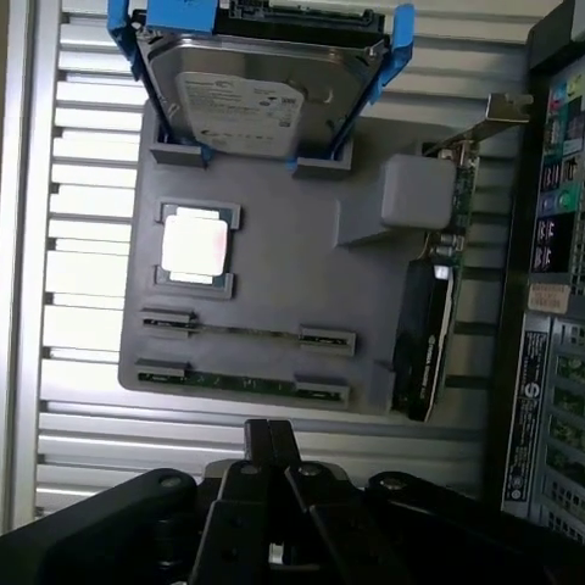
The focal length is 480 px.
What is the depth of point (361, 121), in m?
0.330
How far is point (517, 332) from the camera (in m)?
0.323
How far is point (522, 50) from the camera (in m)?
0.335
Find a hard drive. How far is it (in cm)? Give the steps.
Position in the image: (257, 79)
Edge pixels: (135, 75), (386, 83)
Apparent size = sqrt((386 - 135)^2 + (83 - 75)^2) = 251 px
Real size: about 11.2 cm
Depth = focal length * real size / apparent size = 480 * 11.2 / 251 = 21.4 cm
